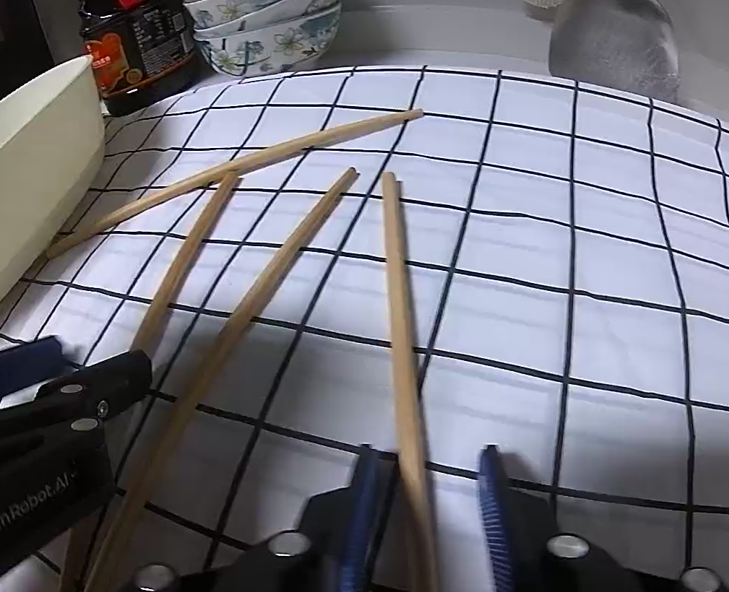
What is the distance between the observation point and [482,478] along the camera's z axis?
105 mm

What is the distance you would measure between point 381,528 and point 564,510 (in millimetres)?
54

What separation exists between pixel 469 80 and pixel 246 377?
0.214 metres

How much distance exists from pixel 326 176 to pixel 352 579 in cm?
19.2

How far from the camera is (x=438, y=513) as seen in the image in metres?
0.113

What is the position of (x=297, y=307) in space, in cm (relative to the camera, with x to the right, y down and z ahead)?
(-2.5, 0.4, 16.7)

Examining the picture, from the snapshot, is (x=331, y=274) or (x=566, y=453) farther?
(x=331, y=274)

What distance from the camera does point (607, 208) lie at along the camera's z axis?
18.7 cm

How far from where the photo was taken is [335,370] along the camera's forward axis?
148mm

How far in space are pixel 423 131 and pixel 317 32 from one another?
138 mm

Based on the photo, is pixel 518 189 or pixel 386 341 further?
pixel 518 189

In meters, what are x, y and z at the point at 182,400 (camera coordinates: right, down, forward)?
(-0.066, 0.035, 0.147)

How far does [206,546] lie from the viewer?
11.2cm

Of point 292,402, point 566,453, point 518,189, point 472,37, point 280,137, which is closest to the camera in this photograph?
point 566,453

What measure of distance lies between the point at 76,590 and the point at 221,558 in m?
0.062

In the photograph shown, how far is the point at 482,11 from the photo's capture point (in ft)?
1.033

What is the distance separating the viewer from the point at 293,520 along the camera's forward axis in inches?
4.57

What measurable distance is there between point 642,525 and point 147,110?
0.416 meters

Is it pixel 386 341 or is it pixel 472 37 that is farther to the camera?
pixel 472 37

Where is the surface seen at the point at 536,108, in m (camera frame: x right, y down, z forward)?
(0.096, -0.114, 0.231)

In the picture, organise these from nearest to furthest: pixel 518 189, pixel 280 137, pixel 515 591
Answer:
pixel 515 591, pixel 518 189, pixel 280 137

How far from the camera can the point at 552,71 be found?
0.847 ft

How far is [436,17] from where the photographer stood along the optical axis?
0.331 metres
